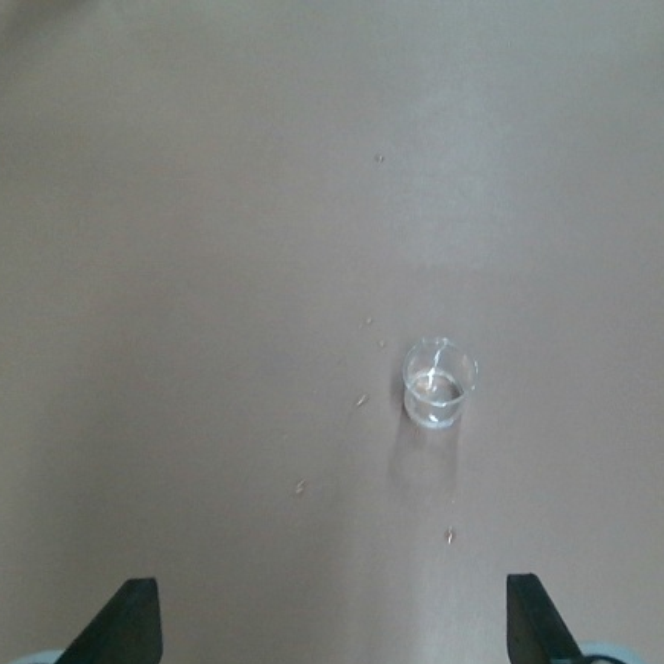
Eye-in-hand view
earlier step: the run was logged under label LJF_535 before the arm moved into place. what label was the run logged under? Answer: LJF_535
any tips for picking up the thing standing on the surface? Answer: grip gently and keep it upright
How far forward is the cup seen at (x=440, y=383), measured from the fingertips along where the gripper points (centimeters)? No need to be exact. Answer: I'd say 30cm.
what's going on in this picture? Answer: a small clear cup sits on a plain greyish-brown surface with a few tiny shiny bits scattered around it, and two dark gripper fingers show at the bottom edge.
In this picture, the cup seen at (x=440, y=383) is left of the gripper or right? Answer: Right, that's it.
